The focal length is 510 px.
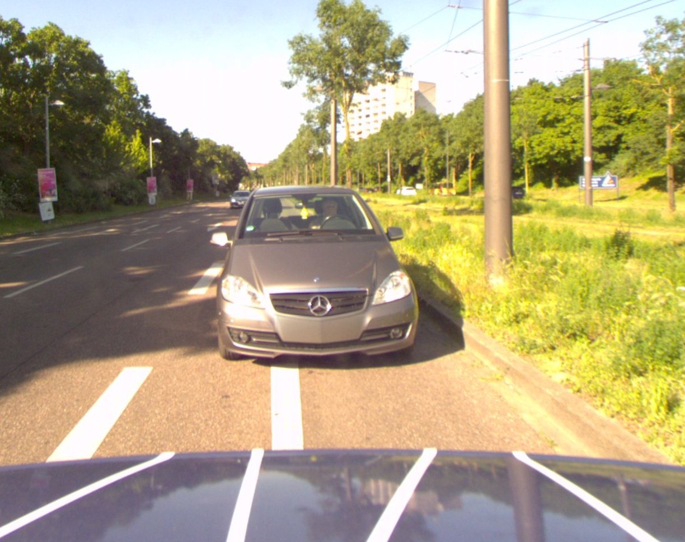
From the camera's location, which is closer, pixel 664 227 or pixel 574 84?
pixel 664 227

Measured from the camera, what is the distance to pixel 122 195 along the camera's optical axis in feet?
136

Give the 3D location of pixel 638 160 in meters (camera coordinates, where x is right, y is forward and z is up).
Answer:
(21.81, 42.08, 8.68)

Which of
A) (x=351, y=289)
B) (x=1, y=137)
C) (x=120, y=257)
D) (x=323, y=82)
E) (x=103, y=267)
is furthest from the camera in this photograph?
(x=1, y=137)

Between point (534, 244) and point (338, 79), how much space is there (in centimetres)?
1222

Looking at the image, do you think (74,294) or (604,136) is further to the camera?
(604,136)

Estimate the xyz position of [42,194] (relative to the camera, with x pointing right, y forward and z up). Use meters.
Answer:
(-14.68, 22.44, 3.55)

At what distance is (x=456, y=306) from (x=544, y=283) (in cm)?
107

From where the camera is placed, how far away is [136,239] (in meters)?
17.2

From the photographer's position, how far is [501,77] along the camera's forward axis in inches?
249

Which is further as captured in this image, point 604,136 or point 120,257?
point 604,136

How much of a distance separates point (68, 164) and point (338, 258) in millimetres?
37132

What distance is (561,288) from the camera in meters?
6.23

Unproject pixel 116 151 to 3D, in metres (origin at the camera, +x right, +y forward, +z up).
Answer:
(-18.04, 37.13, 9.25)

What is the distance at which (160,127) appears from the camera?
58033mm

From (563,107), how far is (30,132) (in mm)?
46325

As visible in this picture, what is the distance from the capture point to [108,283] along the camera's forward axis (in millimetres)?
9018

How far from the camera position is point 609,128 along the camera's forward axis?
4942cm

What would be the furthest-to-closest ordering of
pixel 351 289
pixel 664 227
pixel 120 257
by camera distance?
pixel 664 227, pixel 120 257, pixel 351 289

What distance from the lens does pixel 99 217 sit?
28350 mm

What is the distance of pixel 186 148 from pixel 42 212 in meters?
35.7

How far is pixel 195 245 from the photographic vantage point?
15.3 meters

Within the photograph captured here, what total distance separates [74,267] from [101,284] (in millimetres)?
2661
